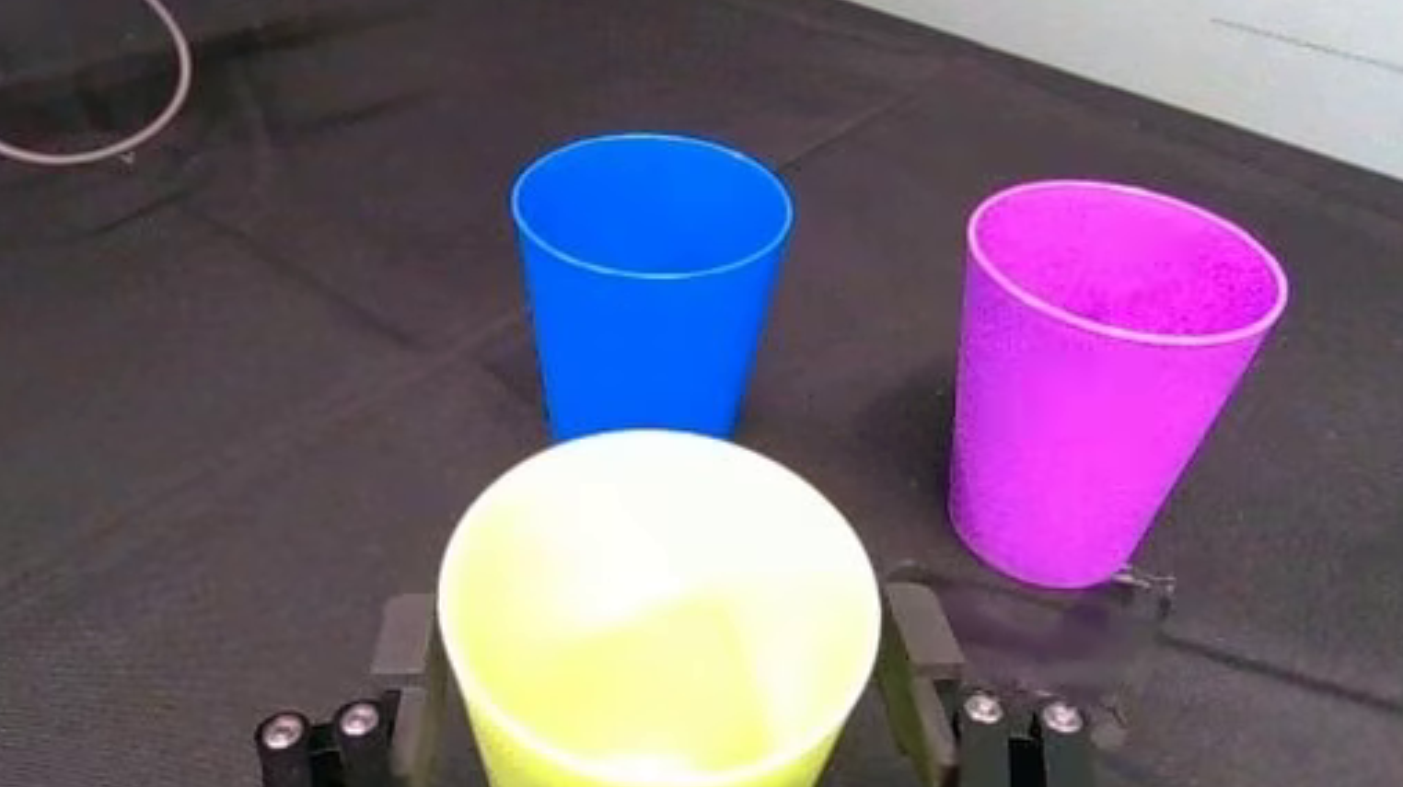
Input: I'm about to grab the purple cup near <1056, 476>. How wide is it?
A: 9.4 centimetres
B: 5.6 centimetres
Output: B
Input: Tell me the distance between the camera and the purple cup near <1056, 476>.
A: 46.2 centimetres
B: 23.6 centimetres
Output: B
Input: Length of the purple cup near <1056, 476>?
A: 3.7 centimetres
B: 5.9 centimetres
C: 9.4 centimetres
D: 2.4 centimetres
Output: C
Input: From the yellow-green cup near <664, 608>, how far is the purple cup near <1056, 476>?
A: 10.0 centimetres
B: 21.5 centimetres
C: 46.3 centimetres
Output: A
